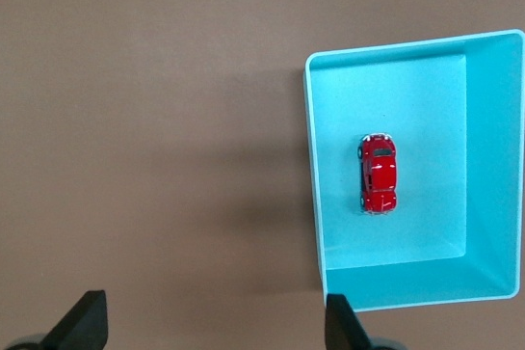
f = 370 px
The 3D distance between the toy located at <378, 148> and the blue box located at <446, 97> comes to 12.4 centimeters.
